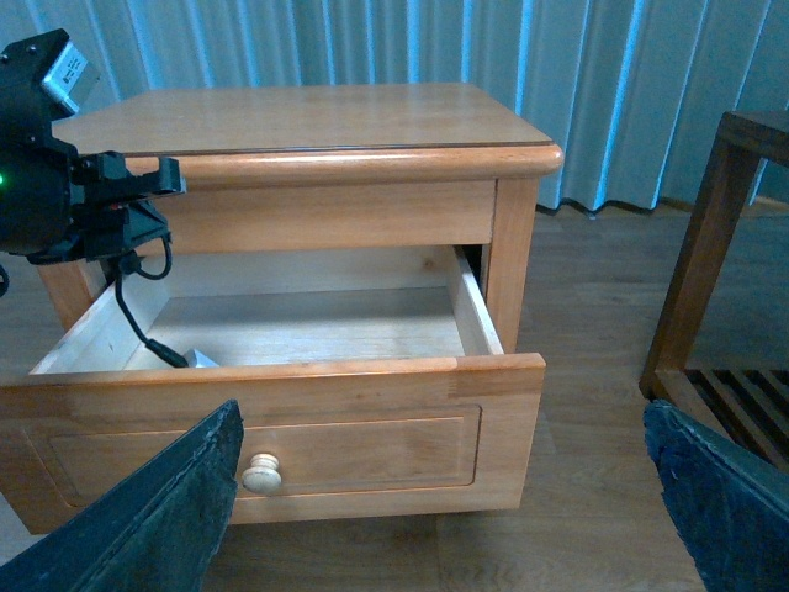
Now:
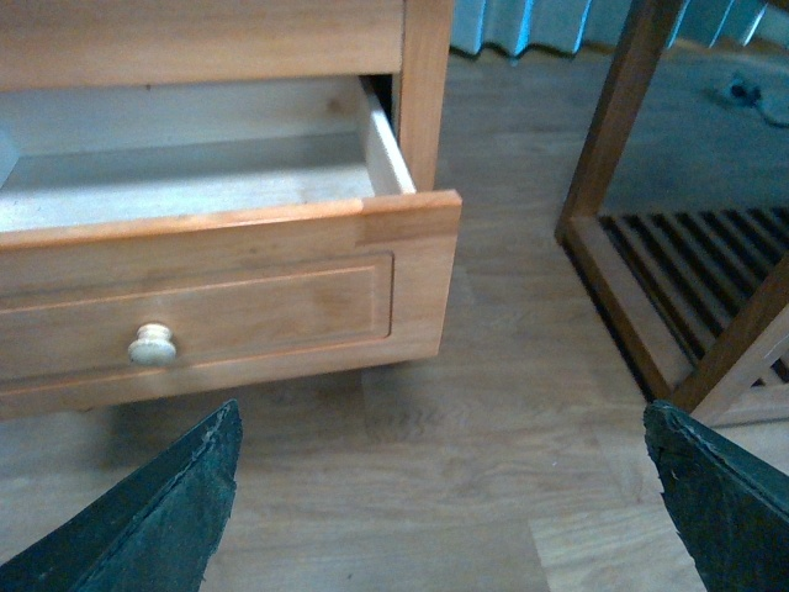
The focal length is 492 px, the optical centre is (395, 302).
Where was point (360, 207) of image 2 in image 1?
[455, 365]
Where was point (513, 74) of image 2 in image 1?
[592, 227]
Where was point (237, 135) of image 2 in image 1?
[343, 286]
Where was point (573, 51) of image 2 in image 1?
[651, 207]
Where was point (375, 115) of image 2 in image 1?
[465, 277]
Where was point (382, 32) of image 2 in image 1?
[476, 213]
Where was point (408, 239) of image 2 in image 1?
[496, 395]
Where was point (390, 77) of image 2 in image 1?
[480, 246]
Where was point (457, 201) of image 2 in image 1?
[542, 364]
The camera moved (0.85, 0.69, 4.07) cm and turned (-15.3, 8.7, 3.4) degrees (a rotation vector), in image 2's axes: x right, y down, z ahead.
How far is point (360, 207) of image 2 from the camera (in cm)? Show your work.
In image 1: (455, 365)
Lens distortion: small
Corrected for the turn = (455, 365) rotated by (15.3, -8.7, -3.4) degrees = (379, 231)
Shift in y = 231 - 207 = 24 px
Pixels from centre = 231 - 302 = -71 px
Depth = (focal length * move down - pixels from centre * move ahead) / shift = (492 * 0.69 - (-71) * 4.07) / 24 = (339.48 - (-288.97)) / 24 = 628.45 / 24 = 26.2 cm
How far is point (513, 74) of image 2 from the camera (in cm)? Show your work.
In image 1: (592, 227)
Lens distortion: small
Corrected for the turn = (592, 227) rotated by (15.3, -8.7, -3.4) degrees = (513, 80)
Shift in y = 80 - 74 = 6 px, too small to triangulate
Depth by eye ~ 143.7 cm
